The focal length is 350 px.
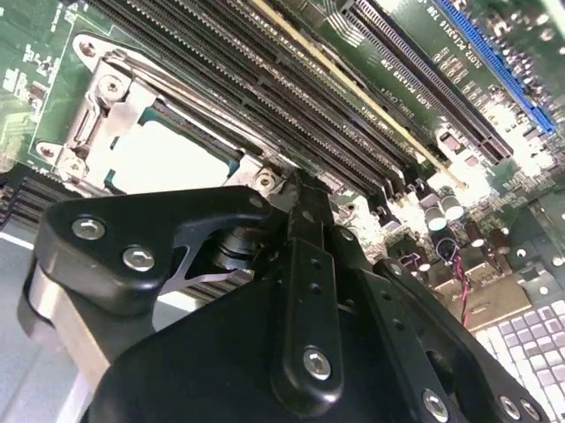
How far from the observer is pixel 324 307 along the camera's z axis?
0.077m

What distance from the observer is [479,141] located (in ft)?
0.434

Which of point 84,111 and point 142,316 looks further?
point 84,111

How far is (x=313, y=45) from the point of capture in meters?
0.118

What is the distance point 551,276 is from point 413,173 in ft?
0.282

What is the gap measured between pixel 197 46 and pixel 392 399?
0.117 metres

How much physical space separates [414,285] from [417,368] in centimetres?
4.4

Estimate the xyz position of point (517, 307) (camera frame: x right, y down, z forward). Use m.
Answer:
(0.114, 0.047, 0.166)

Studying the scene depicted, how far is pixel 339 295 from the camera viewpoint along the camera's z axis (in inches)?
3.97

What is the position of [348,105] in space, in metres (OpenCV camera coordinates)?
(0.025, -0.039, 0.131)

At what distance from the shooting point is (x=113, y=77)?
0.403ft

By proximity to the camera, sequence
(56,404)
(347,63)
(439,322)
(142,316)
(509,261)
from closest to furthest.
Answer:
(142,316) → (439,322) → (347,63) → (56,404) → (509,261)

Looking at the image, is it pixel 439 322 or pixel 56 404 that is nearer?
pixel 439 322

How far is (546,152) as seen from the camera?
0.146 m

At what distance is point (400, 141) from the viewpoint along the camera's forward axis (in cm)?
14.2

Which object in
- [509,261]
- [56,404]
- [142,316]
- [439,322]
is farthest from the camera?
[509,261]

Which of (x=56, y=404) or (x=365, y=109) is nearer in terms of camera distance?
(x=365, y=109)

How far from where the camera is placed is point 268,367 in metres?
0.065

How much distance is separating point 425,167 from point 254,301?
103 mm

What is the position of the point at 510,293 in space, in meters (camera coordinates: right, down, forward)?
(0.114, 0.042, 0.172)

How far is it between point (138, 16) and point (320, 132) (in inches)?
2.95

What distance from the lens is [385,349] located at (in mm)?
73

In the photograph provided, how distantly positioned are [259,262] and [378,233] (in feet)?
0.304
